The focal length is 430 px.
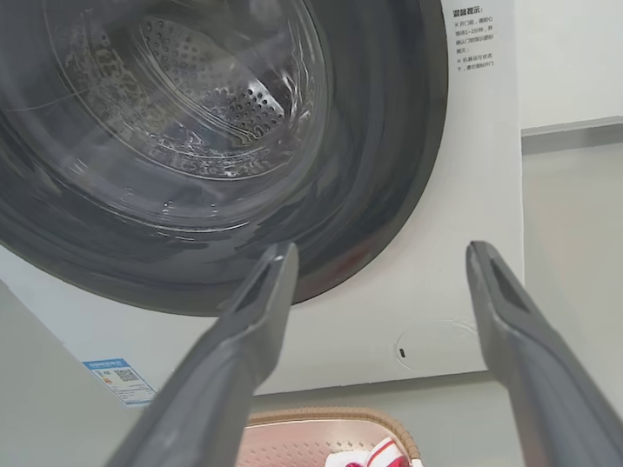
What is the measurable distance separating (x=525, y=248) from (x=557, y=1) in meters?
0.513

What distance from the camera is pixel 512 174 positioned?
1.254ft

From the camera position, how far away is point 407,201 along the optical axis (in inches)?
15.80

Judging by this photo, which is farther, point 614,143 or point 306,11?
point 614,143

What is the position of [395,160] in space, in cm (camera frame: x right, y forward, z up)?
(7.5, 38.2, 6.7)

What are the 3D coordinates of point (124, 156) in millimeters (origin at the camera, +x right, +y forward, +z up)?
(-190, 494, 80)

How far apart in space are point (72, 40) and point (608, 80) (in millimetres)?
993

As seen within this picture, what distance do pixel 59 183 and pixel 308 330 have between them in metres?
0.308

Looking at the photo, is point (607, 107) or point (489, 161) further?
point (607, 107)

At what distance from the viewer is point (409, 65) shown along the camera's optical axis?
0.335m

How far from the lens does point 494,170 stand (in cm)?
38.4

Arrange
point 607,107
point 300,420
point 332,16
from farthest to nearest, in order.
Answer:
point 607,107, point 300,420, point 332,16

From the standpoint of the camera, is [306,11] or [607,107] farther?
[607,107]

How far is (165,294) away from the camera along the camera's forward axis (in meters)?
0.503

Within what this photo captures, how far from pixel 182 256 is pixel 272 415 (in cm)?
20.5

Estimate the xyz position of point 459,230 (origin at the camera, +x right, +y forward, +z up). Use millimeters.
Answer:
(153, 429, 5)

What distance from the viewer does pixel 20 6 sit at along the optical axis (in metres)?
0.410

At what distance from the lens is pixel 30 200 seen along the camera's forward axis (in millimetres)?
493

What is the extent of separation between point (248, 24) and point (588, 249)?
0.703 meters

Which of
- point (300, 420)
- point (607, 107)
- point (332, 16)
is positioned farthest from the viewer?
point (607, 107)

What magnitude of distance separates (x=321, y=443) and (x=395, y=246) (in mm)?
232

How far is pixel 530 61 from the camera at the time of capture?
87.8 centimetres

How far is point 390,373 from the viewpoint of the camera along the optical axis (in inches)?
22.90
